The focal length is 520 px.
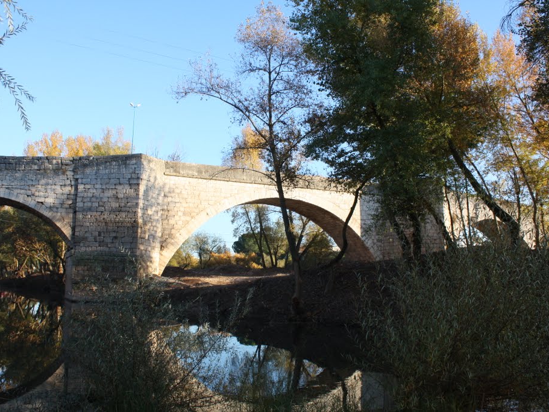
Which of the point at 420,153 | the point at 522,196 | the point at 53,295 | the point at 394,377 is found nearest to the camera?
the point at 394,377

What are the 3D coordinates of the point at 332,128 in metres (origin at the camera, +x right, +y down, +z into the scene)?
(1.07, -1.42, 9.58)

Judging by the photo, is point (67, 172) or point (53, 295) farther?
point (53, 295)

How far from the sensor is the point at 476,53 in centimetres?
1030

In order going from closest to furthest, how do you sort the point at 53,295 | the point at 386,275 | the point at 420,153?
1. the point at 420,153
2. the point at 386,275
3. the point at 53,295

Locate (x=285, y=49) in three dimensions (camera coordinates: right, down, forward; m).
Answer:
(0.23, -3.10, 10.39)

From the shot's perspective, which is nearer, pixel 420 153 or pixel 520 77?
pixel 420 153

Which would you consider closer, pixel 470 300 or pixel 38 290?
pixel 470 300

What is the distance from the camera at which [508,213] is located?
5389 mm

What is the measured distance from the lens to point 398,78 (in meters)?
8.60

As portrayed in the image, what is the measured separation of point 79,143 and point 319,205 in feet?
55.2

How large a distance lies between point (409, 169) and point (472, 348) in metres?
5.15

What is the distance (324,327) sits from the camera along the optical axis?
31.2 feet

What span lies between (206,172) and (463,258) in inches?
519

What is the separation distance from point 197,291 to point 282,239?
13651 mm

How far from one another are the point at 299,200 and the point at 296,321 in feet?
27.7

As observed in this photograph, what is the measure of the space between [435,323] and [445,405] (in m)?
0.63

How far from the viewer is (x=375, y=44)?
876 centimetres

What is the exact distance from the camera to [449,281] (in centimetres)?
450

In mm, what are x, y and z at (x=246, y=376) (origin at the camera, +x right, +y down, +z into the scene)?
(-242, 1485, 4544)

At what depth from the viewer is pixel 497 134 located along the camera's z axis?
11686mm

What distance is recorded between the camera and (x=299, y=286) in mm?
10351

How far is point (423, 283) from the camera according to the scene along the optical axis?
407cm
